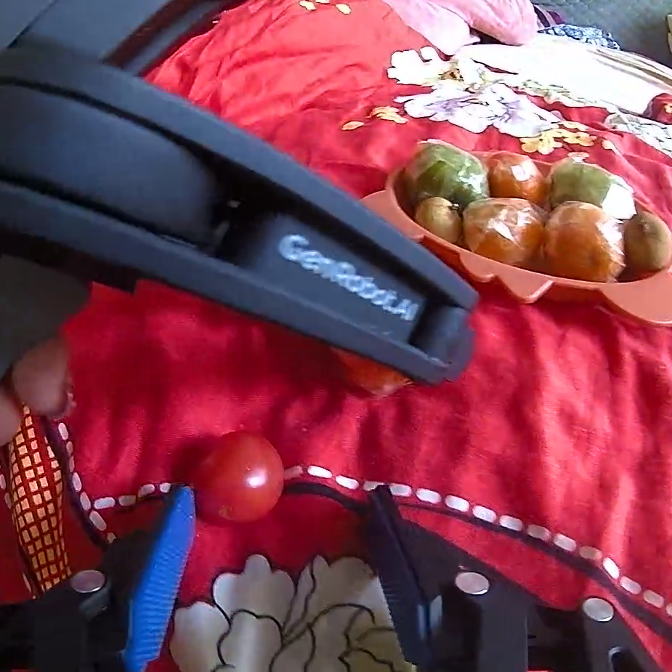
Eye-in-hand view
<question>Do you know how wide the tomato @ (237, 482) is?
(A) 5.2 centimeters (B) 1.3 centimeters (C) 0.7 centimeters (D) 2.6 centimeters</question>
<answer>(D) 2.6 centimeters</answer>
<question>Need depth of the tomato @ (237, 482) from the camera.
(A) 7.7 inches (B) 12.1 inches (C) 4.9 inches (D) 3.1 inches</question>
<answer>(C) 4.9 inches</answer>
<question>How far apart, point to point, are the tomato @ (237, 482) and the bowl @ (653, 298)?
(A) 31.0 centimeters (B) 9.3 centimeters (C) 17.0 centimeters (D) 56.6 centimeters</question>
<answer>(C) 17.0 centimeters</answer>
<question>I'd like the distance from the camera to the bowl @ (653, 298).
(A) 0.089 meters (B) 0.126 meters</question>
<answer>(B) 0.126 meters</answer>
